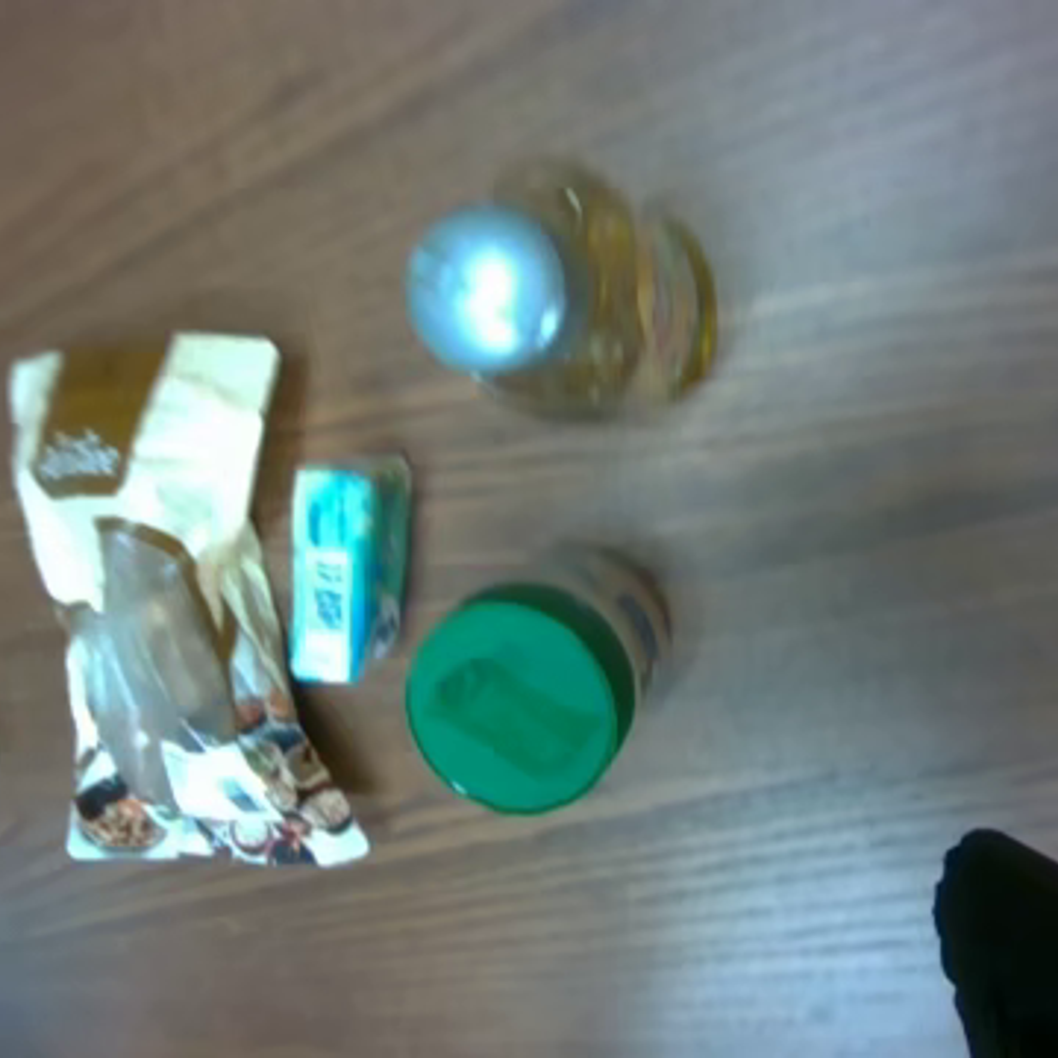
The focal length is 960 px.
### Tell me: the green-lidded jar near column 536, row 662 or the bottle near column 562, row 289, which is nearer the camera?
The bottle is closest.

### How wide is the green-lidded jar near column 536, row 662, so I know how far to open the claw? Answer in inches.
About 2.5 inches, judging by the image.

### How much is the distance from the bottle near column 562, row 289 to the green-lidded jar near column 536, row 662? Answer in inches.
They're about 5.0 inches apart.

